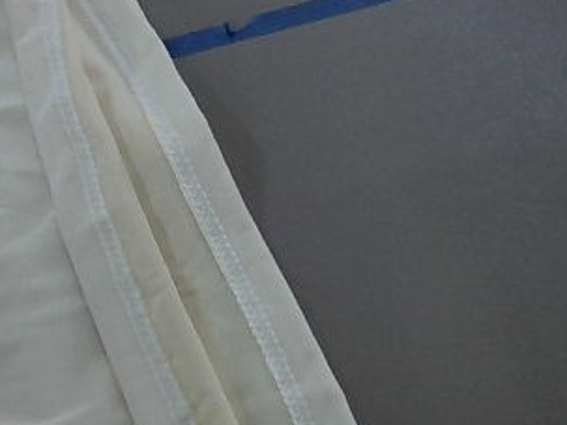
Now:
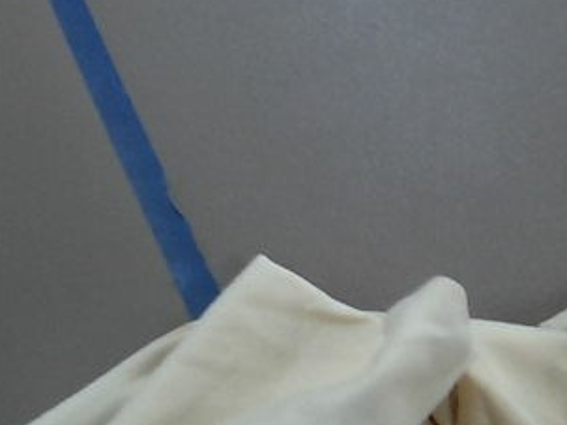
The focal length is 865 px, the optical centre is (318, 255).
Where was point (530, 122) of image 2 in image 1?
out of view
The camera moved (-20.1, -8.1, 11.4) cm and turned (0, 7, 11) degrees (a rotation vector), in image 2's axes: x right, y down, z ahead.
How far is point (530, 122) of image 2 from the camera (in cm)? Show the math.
In image 1: out of view, so can't triangulate
Depth by eye: about 24.2 cm
